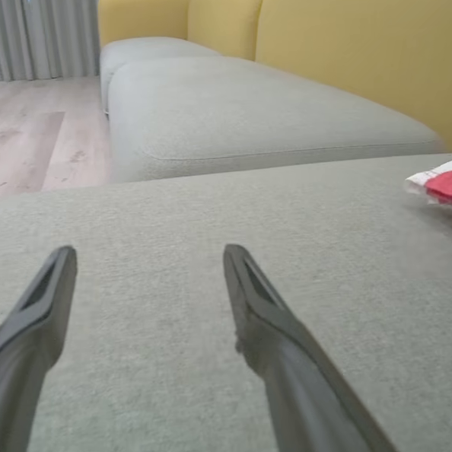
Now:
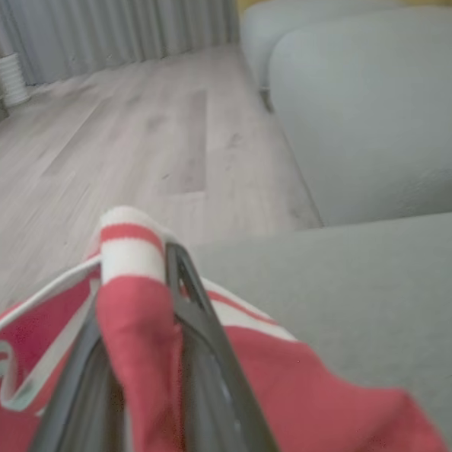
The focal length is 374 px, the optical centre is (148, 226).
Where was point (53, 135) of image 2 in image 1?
out of view
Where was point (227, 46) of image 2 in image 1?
[94, 78]
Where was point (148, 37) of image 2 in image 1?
[16, 58]
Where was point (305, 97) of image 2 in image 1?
[116, 113]
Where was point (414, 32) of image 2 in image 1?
[205, 70]
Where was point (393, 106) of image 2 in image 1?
[158, 116]
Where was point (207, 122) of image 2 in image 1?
[56, 139]
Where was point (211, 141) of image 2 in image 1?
[55, 156]
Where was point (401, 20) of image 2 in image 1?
[204, 62]
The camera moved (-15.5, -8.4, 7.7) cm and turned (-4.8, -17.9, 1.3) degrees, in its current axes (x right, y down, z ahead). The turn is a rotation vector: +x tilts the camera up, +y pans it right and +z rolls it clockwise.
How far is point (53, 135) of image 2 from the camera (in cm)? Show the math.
Same point in image 1: out of view, so can't triangulate
Estimated depth: about 209.5 cm
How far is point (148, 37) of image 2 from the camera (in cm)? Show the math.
Same point in image 1: (16, 58)
Lens distortion: small
Corrected for the turn = (16, 58) rotated by (4.8, 17.9, -1.3) degrees = (131, 32)
Disparity in x = 131 - 148 = -17 px
Pixels from centre = 131 - 148 = -17 px
Depth = (focal length * move right - pixels from centre * move ahead) / disparity = (374 * (-15.5) - (-17) * 7.7) / (-17) = (-5797 - (-130.9)) / (-17) = -5666.1 / (-17) = 333.3 cm
